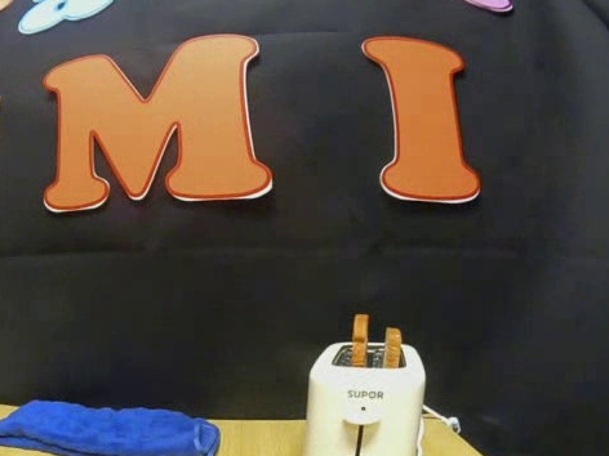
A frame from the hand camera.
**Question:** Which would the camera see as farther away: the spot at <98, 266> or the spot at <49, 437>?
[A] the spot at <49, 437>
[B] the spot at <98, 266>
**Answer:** [B]

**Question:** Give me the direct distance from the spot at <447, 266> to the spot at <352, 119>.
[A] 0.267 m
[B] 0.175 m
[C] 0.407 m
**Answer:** [A]

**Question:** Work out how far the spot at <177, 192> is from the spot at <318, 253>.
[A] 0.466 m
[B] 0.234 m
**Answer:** [B]

